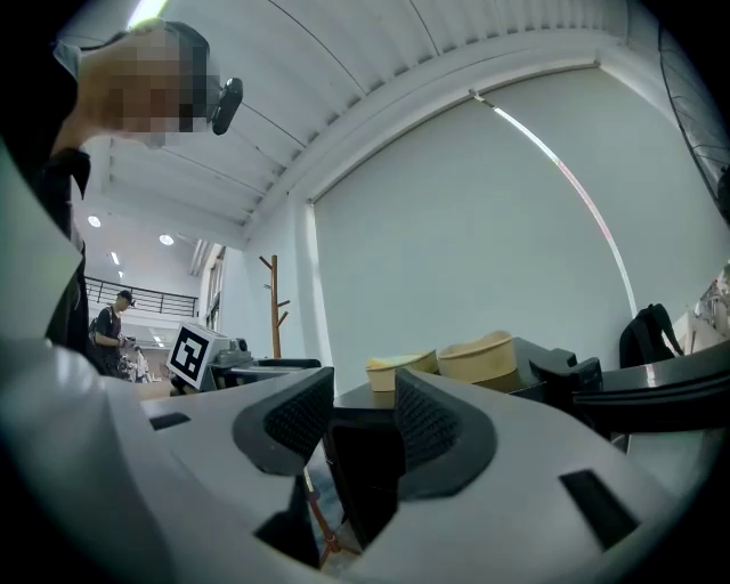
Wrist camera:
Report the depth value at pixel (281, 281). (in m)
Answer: 1.273 m
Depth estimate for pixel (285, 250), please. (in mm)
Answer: 1318 mm
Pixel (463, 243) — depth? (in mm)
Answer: 782 mm
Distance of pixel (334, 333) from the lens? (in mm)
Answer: 1148 mm
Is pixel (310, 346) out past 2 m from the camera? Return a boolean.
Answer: False
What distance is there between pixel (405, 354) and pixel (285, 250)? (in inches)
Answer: 46.5 in
